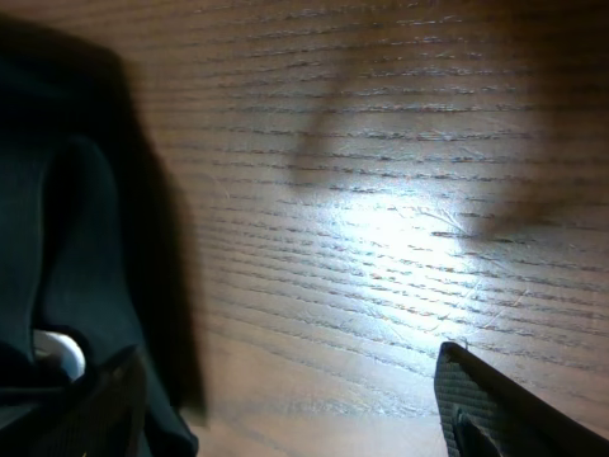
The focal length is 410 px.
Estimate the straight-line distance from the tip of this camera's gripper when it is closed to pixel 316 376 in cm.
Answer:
6.8

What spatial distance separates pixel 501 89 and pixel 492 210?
0.094 ft

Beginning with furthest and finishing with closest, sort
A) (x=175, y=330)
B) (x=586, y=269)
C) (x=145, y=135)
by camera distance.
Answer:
(x=175, y=330) → (x=145, y=135) → (x=586, y=269)

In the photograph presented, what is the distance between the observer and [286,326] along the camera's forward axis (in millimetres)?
151

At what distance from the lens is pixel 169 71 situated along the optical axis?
11.7 cm

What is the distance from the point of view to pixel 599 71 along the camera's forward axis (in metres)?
0.082

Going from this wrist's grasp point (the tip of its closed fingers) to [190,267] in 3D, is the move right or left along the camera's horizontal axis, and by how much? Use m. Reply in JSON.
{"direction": "left", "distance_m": 0.039}

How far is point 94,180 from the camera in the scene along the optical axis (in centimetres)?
13.6

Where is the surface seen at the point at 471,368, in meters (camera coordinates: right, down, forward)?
(0.033, 0.028, 0.083)

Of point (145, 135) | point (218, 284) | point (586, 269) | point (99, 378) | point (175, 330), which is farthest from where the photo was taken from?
point (175, 330)

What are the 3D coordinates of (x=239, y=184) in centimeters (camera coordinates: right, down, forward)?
(-2.0, -1.4, 12.8)

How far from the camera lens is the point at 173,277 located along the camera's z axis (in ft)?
0.534

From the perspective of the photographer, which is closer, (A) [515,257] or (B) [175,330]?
(A) [515,257]

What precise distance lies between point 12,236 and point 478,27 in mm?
159

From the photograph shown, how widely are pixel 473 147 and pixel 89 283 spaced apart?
144 mm

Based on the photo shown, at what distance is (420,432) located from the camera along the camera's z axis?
152 mm

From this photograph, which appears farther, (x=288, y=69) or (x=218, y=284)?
(x=218, y=284)

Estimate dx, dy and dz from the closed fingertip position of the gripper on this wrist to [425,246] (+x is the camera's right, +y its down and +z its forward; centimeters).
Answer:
(3.7, -2.9, 1.9)

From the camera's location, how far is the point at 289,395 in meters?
0.171

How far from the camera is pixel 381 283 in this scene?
0.412 ft

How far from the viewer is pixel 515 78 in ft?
0.286

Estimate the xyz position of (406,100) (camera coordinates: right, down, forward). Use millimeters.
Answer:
(24, -30, 97)

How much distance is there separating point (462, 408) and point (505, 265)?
4.4cm

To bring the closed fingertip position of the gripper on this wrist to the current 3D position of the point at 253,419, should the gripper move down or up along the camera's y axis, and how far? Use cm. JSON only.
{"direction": "down", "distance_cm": 5.5}

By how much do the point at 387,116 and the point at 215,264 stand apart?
8.3 centimetres

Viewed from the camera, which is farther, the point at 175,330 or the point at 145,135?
the point at 175,330

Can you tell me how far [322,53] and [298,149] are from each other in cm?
2.6
